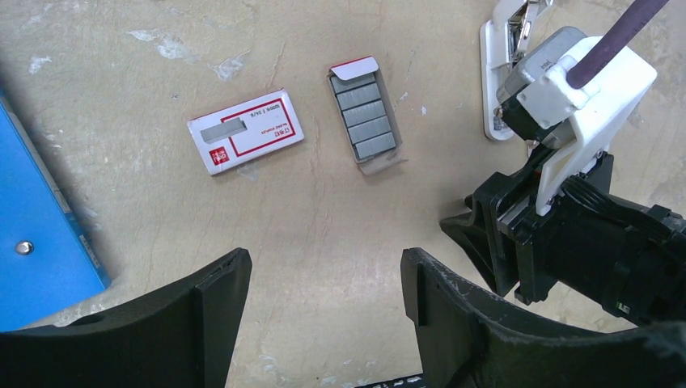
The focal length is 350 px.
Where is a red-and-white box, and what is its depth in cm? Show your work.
Position in the image: (241, 132)
Edges: (198, 149), (294, 111)
Apparent span = √((294 - 198)² + (149 - 111)²) = 103 px
True span ≈ 6.7 cm
Distance = focal length · true span / apparent span = 350 · 6.7 / 103 = 22.8 cm
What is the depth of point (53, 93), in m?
0.206
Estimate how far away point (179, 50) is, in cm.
22.8
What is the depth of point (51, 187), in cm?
19.3
